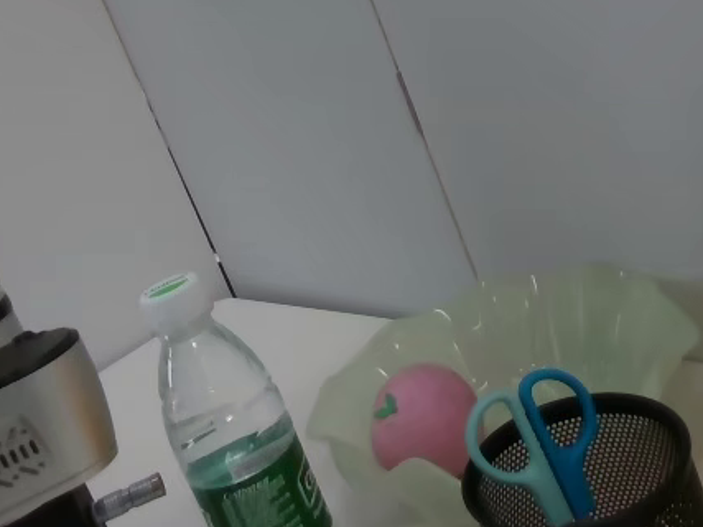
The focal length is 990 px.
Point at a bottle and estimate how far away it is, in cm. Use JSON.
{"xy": [229, 425], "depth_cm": 48.6}
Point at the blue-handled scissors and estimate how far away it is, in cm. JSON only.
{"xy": [554, 475], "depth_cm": 37.2}
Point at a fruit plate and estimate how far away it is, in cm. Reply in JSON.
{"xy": [601, 323], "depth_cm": 59.4}
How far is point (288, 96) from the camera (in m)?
0.795
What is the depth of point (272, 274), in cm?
95.8
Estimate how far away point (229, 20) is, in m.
0.815
